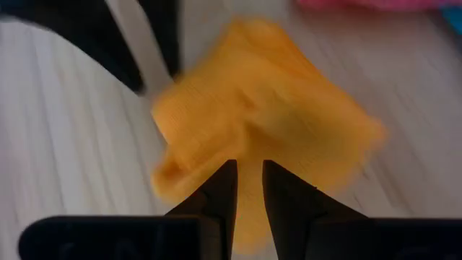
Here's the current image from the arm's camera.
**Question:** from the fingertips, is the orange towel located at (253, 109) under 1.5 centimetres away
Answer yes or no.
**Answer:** No.

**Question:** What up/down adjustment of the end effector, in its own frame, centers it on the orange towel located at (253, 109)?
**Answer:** Up 2.4 centimetres.

